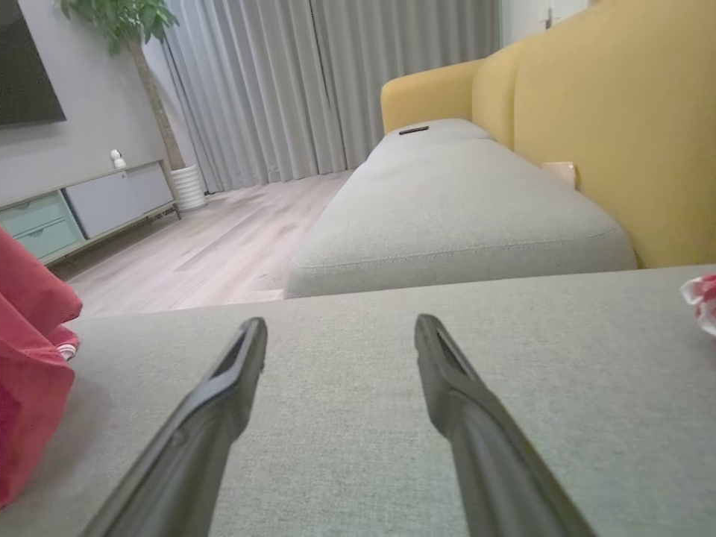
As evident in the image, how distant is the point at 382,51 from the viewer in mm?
3350

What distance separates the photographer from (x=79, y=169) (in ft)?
8.357

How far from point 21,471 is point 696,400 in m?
0.394

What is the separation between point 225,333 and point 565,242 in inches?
19.13

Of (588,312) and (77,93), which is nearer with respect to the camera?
(588,312)

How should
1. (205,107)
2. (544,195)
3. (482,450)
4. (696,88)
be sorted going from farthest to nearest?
(205,107) > (544,195) > (696,88) > (482,450)

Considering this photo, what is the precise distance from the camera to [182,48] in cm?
353.5

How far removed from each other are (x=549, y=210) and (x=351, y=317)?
1.405 ft

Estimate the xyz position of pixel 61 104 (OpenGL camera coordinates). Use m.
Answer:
(-2.043, 1.136, -2.450)

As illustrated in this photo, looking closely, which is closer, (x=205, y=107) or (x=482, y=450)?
(x=482, y=450)

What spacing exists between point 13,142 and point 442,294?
2909mm

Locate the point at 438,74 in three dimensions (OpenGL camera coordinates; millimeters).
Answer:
(540, 1303, -2606)

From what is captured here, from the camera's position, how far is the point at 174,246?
225.3cm

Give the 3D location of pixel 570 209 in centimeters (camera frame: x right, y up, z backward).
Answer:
(33.8, 9.3, -61.3)

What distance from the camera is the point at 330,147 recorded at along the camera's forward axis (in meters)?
3.729

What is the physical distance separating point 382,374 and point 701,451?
0.172 m

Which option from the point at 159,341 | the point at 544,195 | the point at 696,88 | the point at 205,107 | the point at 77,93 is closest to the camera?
the point at 159,341

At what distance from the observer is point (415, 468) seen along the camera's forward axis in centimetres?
18.5

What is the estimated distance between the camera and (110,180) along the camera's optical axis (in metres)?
2.360

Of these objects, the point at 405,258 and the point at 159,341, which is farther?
the point at 405,258

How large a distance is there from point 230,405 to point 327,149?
387.3 cm

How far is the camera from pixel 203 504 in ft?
0.198

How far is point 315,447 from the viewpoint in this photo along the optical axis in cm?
20.7
